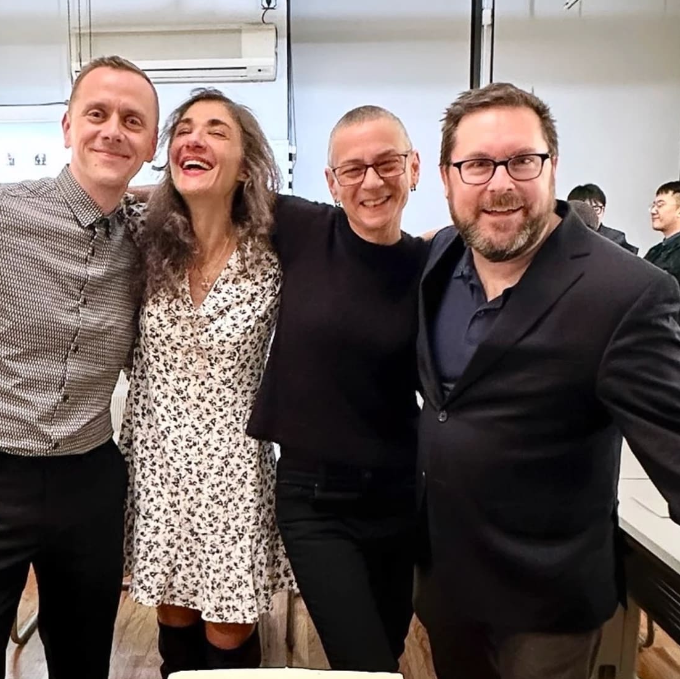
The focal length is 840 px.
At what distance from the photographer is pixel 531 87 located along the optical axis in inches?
256

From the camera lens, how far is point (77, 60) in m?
6.16

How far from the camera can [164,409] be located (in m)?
1.69

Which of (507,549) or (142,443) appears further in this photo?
(142,443)

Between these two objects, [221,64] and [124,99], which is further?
[221,64]

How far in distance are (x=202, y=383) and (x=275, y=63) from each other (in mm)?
4814

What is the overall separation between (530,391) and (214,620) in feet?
2.69

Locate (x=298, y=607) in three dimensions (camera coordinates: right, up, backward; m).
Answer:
(-0.17, -1.10, -3.37)

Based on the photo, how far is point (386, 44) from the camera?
6.47 meters

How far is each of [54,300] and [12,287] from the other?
0.08m

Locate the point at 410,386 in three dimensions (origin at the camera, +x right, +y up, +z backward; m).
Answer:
(0.14, -0.10, -1.70)

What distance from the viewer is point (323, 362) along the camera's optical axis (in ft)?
5.32

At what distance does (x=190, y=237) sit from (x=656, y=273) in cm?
86

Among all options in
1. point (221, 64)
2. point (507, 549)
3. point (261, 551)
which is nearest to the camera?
point (507, 549)

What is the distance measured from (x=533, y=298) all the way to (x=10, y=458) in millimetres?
1014

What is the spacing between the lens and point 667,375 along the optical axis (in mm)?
1348

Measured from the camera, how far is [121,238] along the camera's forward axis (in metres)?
1.73

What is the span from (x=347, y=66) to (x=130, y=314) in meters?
5.17

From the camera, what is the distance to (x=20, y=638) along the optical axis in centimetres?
303

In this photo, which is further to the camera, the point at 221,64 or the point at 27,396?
the point at 221,64

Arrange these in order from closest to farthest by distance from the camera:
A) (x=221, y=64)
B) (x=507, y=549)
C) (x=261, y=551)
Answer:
(x=507, y=549), (x=261, y=551), (x=221, y=64)

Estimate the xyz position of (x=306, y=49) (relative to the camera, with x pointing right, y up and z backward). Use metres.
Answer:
(-0.27, 2.16, -6.42)

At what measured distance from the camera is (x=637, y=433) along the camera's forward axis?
1.33 m
